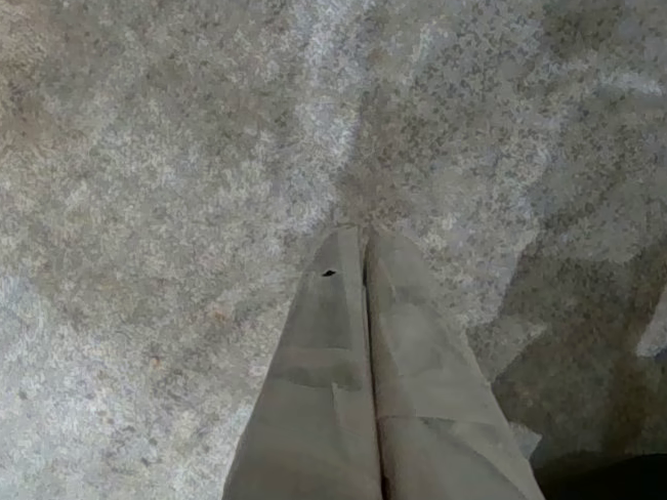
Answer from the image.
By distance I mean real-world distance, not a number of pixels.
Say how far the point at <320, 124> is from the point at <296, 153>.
About 1.0in, straight-line.
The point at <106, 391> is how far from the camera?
It's about 19.8in away.
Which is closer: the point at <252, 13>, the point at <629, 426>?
It's the point at <252, 13>.
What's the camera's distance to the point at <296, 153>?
It's roughly 18.0in from the lens.
